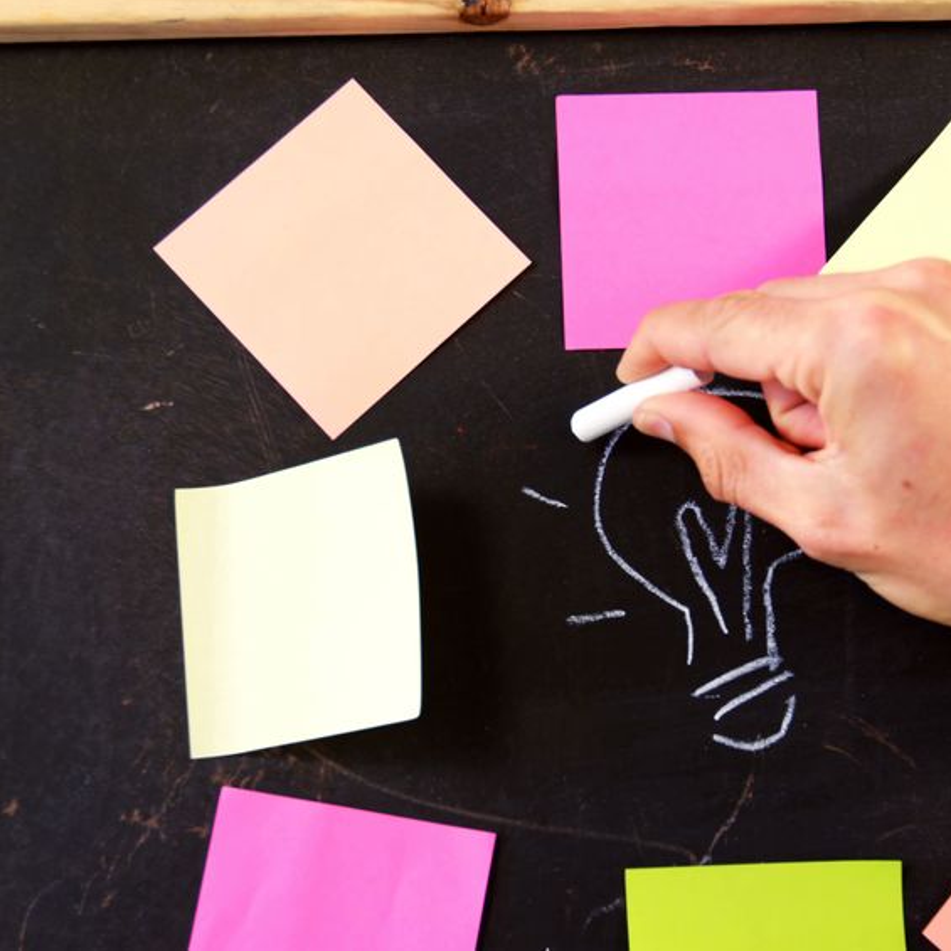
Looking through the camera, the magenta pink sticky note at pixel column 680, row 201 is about 38.7 cm away.
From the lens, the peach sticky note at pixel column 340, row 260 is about 38.0 cm away.
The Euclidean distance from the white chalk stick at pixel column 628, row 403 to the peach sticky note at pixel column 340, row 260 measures 9.5 cm.
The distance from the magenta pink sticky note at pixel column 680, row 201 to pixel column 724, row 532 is 9.9 cm.
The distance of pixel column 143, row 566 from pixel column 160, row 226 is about 9.8 cm.
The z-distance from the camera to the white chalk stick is 36.4 cm.
